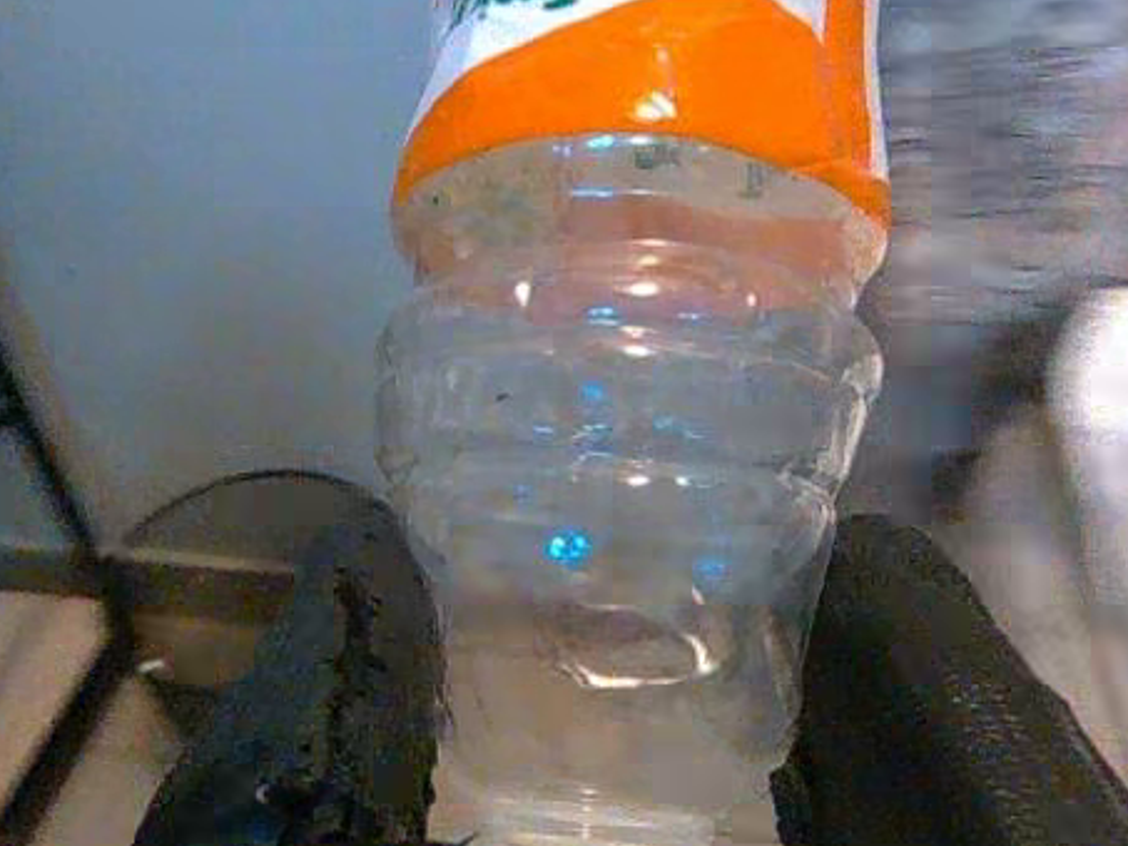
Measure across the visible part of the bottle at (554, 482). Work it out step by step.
Real size ≈ 3.9 cm
Opposite edges: (389, 478), (834, 489)
Size in the image = √((834 - 389)² + (489 - 478)²) = 445 px
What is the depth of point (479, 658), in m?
0.085
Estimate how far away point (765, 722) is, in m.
0.084
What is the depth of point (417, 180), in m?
0.090
